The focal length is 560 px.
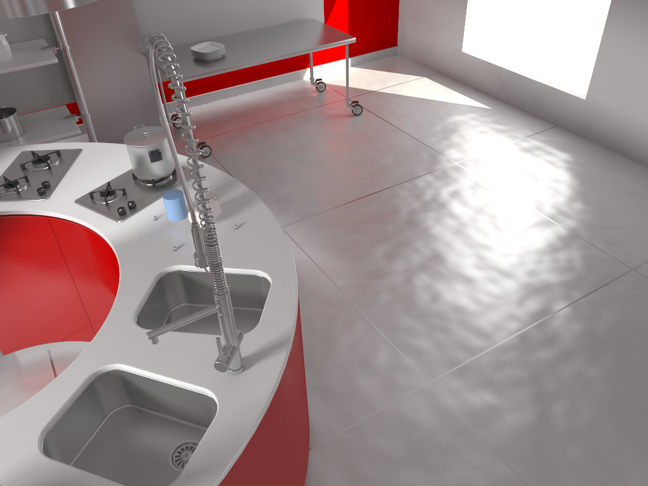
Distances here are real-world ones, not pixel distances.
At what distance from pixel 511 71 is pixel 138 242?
12.9ft

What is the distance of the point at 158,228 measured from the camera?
219 centimetres

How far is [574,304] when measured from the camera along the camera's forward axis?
3.02 meters

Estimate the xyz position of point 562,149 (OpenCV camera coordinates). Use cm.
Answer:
(186, -73, 437)

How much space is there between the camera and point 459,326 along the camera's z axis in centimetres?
291

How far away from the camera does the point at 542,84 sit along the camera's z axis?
4.68 meters

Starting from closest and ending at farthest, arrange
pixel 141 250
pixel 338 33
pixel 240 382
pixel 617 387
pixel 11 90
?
pixel 240 382, pixel 141 250, pixel 617 387, pixel 11 90, pixel 338 33

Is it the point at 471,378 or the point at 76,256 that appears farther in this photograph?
the point at 471,378

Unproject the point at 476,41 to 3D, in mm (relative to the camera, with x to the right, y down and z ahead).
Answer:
(1465, -1932, 5381)

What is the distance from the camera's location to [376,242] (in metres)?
3.51

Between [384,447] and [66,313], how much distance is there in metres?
1.60

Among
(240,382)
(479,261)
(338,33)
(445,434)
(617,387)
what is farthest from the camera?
(338,33)

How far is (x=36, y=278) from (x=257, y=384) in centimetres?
150

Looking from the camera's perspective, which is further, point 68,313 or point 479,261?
point 479,261

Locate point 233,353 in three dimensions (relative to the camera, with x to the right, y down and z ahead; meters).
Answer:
(-0.25, 0.30, 1.52)

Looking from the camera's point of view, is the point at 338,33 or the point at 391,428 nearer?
the point at 391,428

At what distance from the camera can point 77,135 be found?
15.9 ft

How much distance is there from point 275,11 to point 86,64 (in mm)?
1667

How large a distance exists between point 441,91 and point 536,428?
3.70 meters

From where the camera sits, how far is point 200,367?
1619mm

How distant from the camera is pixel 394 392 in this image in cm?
260

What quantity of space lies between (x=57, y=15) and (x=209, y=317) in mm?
2846

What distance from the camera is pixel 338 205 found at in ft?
12.6
